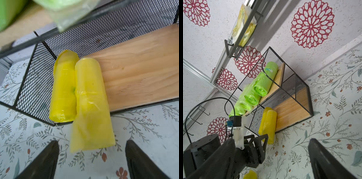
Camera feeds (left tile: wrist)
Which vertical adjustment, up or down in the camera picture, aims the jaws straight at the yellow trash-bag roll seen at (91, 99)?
up
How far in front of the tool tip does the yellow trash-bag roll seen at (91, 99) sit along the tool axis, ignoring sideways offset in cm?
5.4 cm
